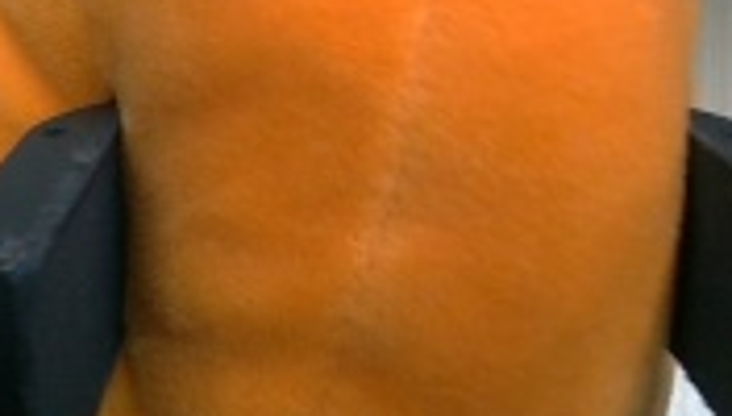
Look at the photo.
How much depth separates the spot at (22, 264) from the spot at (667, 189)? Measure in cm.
2.2 cm.
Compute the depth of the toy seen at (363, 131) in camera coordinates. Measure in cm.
7.2 cm.
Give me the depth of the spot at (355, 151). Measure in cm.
7.2 cm.
